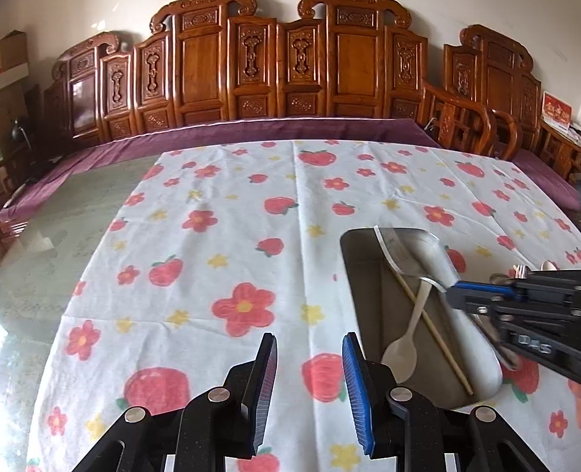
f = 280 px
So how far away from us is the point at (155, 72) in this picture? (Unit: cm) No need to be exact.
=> The z-distance from the camera to the point at (155, 72) is 109 centimeters.
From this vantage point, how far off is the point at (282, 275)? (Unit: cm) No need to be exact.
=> The point at (282, 275) lies at roughly 33 centimeters from the camera.
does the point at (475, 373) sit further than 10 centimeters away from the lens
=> Yes.
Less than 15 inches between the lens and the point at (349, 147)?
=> No.
